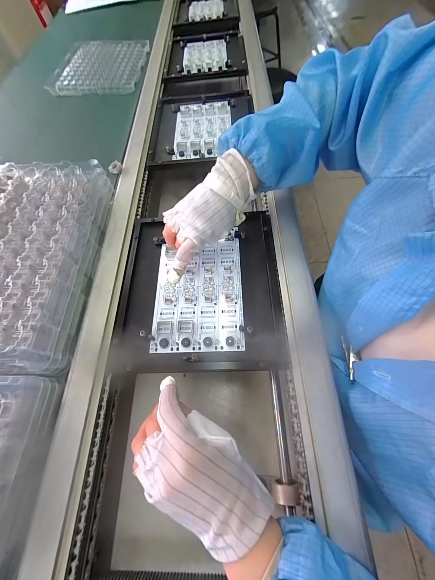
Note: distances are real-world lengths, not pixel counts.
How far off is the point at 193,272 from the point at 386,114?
0.305 metres

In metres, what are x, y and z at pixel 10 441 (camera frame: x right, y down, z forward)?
(-0.215, 0.157, 0.251)

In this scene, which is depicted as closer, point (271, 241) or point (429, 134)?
point (429, 134)

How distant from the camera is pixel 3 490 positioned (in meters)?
0.235

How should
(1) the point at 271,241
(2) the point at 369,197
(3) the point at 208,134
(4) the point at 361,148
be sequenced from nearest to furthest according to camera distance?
(2) the point at 369,197
(4) the point at 361,148
(1) the point at 271,241
(3) the point at 208,134

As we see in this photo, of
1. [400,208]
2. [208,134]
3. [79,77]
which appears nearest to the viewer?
[400,208]

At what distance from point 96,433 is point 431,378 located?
0.346 m

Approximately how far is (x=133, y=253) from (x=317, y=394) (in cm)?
33.8

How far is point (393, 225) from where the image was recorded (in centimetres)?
23.6

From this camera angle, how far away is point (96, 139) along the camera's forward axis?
2.581 feet

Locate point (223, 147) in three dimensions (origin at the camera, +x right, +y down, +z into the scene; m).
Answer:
(0.008, -0.197, 0.324)

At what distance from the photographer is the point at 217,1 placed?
0.901 m

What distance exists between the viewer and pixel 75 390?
0.298 meters

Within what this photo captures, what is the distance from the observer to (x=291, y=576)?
16.9 cm

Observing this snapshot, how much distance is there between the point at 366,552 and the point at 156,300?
0.344 metres

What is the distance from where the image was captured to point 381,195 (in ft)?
0.794

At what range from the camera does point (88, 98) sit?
0.633 m

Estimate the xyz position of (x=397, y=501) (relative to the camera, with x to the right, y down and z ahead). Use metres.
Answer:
(0.171, 0.202, 0.229)

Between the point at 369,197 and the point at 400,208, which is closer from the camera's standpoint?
the point at 400,208

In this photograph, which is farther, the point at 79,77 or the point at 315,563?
the point at 79,77

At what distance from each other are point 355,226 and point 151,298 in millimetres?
295

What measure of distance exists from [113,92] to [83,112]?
0.418 feet

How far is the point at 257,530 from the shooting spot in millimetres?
185
